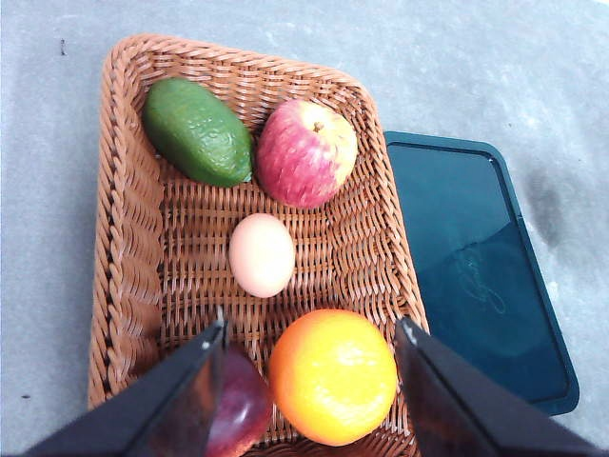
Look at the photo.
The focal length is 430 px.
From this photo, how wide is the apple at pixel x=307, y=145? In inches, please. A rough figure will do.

3

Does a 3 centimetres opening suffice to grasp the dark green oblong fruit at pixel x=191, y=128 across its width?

No.

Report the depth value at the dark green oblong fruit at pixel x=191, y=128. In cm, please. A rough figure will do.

28

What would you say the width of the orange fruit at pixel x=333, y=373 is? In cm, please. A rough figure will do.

7

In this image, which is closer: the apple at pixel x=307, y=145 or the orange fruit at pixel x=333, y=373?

orange fruit

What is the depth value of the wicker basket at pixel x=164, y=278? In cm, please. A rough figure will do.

29

